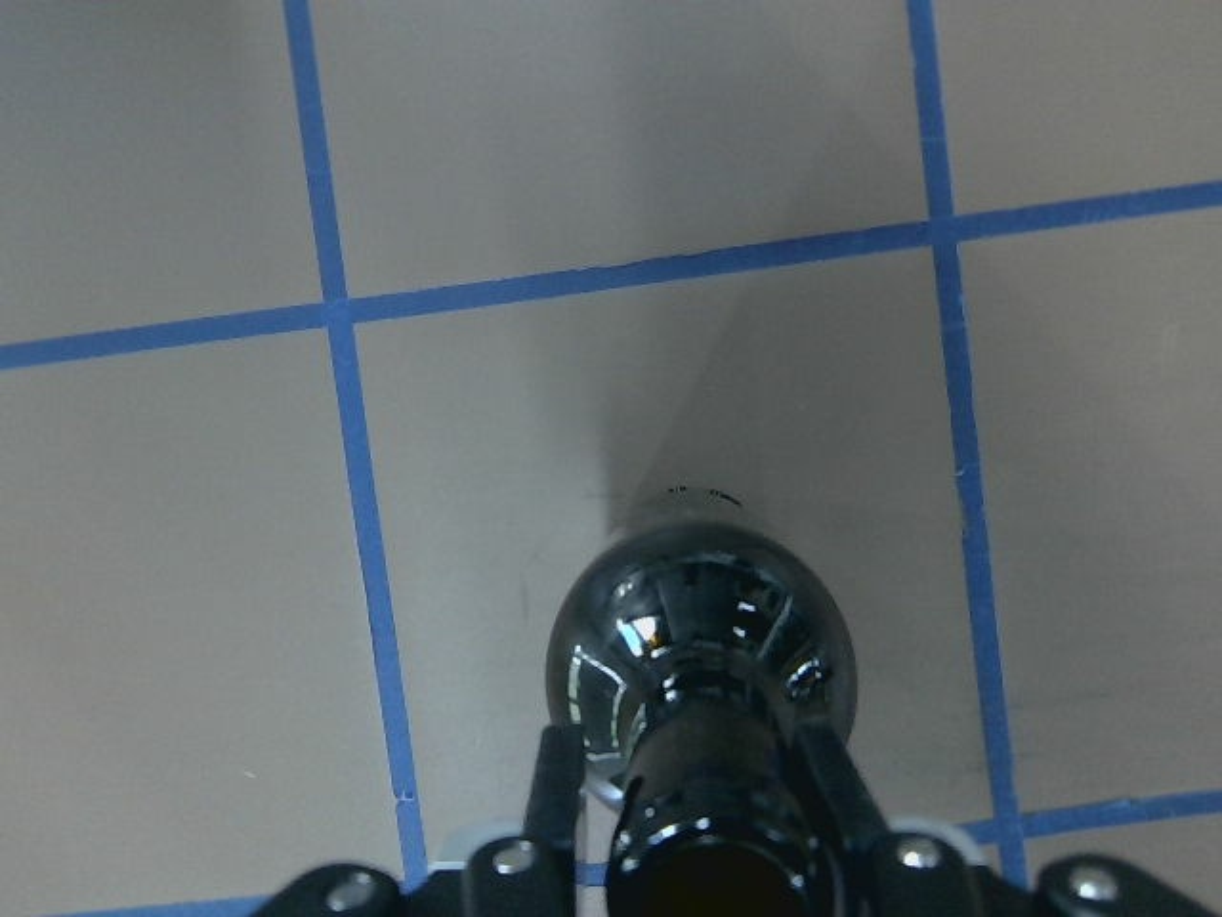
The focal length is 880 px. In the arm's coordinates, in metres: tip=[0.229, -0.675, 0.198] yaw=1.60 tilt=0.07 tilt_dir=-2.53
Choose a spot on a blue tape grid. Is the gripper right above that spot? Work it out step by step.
Blue tape grid: pixel (940, 234)
Going straight down, the gripper lands at: (684, 778)
Offset right in the image ~ 0.108 m
Offset up in the image ~ 0.136 m
Image right, in the arm's axes = (cos(yaw), sin(yaw)) = (cos(1.60), sin(1.60)) = (-0.029, 1.000)
Image up, in the arm's axes = (-sin(yaw), cos(yaw)) = (-1.000, -0.029)
Move = offset right * image right + offset up * image up = 0.108 * (-0.029, 1.000) + 0.136 * (-1.000, -0.029) = (-0.139, 0.104) m
Goal = tip + move = (0.229, -0.675) + (-0.139, 0.104) = (0.090, -0.571) m
Length of the move = sqrt((-0.139)**2 + 0.104**2) = 0.174 m
Lined up (within 0.02 m)? 0.174 >= 0.02, so no
